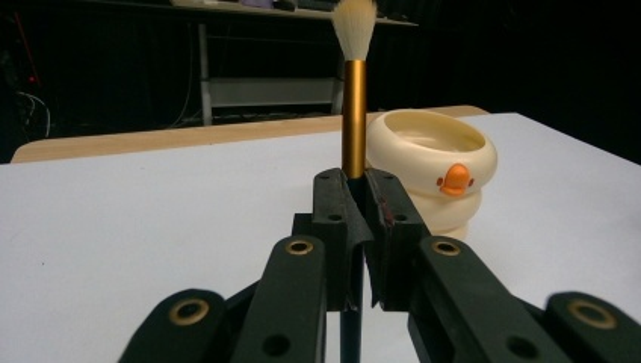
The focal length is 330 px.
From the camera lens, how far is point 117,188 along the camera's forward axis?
304 millimetres

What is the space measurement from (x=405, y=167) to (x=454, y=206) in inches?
1.87

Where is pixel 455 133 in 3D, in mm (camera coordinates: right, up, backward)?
(117, 40, -280)

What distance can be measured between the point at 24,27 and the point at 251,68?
36.15 inches

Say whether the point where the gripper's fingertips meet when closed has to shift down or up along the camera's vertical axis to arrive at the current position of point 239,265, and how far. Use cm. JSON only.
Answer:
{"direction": "down", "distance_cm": 5.6}

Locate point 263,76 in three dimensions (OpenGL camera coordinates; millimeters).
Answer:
(-287, 543, -1700)

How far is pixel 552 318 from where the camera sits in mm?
56

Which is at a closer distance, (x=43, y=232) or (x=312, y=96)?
(x=43, y=232)

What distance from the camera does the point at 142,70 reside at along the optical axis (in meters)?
1.360

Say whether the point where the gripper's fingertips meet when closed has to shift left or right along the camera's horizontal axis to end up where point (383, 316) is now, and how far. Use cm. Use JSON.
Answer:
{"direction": "right", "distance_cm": 3.3}

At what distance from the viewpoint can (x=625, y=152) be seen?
39.16 inches

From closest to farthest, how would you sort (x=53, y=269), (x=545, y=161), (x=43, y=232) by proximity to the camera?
1. (x=53, y=269)
2. (x=43, y=232)
3. (x=545, y=161)

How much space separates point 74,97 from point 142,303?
1.642 metres

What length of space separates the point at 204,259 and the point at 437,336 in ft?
0.692

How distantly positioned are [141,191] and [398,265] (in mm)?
292

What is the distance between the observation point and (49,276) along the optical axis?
8.43 inches

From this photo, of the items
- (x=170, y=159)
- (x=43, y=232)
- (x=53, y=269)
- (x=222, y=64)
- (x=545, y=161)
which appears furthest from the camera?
(x=222, y=64)

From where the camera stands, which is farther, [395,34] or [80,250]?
[395,34]

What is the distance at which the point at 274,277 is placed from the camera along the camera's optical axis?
63 millimetres

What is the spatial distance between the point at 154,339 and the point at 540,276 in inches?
12.25

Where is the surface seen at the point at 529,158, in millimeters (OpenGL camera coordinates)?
(309, 33, -477)

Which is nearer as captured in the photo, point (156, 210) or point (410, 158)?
point (410, 158)

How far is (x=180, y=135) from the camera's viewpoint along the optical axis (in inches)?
17.68

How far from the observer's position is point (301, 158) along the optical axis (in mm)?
395

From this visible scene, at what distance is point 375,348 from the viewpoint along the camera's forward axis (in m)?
0.202

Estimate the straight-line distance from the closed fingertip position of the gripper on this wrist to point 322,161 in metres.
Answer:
0.286

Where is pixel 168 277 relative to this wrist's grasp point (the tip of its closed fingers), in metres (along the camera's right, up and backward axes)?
(-0.115, -0.060, -0.114)
